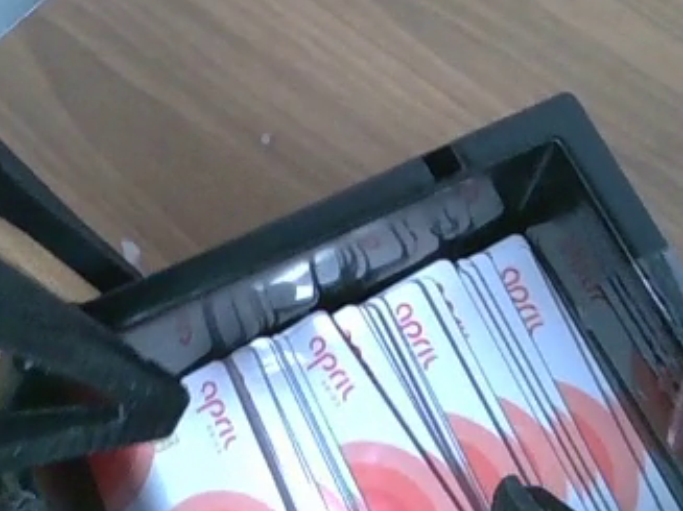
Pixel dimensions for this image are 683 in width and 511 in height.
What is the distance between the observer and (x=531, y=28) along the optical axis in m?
0.285

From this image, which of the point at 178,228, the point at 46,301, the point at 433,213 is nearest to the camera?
the point at 46,301

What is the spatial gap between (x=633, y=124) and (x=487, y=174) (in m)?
0.100

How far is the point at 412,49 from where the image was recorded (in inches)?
11.19

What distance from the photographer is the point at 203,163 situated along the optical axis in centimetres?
27.5

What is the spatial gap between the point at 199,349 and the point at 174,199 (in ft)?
0.254

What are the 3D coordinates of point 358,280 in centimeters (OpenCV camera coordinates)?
(0.4, 0.7, 21.4)

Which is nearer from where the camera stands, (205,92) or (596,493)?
(596,493)

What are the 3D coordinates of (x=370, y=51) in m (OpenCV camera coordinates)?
(0.010, -0.071, 0.285)

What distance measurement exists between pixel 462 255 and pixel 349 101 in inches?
3.16

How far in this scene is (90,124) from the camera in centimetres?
28.1

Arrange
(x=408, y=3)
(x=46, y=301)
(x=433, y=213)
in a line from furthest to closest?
(x=408, y=3), (x=433, y=213), (x=46, y=301)

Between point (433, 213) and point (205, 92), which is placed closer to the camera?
point (433, 213)

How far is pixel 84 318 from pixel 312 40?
149mm

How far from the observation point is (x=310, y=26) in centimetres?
28.9

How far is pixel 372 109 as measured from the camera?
278 mm

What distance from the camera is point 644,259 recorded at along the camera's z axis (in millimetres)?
187

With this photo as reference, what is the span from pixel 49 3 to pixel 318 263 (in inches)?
6.80

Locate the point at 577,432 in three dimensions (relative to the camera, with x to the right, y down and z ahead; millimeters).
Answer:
(59, 45, 212)

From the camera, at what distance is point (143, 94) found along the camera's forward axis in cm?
28.3

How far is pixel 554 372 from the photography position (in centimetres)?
21.5
